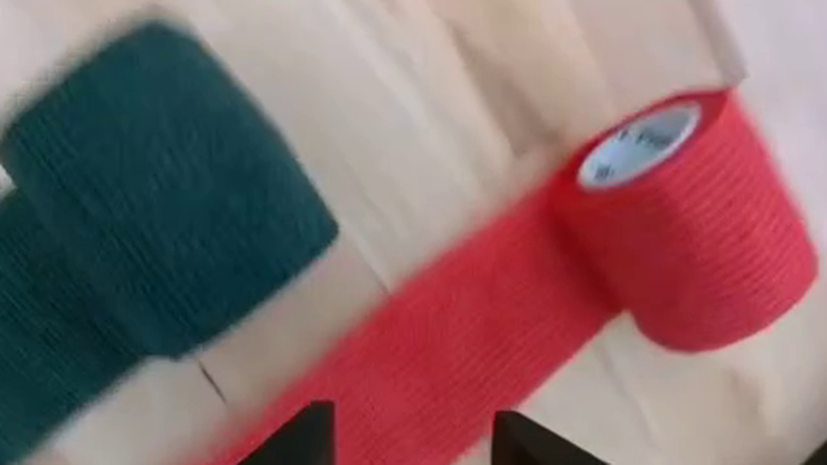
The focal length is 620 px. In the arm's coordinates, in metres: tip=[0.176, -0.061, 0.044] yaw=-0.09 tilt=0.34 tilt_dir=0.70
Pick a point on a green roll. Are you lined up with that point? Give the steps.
Green roll: at (160, 220)
Spot straight below the gripper: (350, 369)
Offset right in the image: about -0.043 m
Offset up in the image: about 0.035 m
Image right, in the arm's axes = (cos(yaw), sin(yaw)) = (cos(-0.09), sin(-0.09)) = (0.996, -0.090)
Image up, in the arm's axes = (-sin(yaw), cos(yaw)) = (0.090, 0.996)
Move = offset right * image right + offset up * image up = -0.043 * (0.996, -0.090) + 0.035 * (0.090, 0.996) = (-0.040, 0.039) m
New position = tip + move = (0.176, -0.061) + (-0.040, 0.039) = (0.136, -0.022) m
Length of the move = sqrt((-0.040)^2 + 0.039^2) = 0.056 m
Lined up (within 0.02 m)? 0.056 >= 0.02, so no
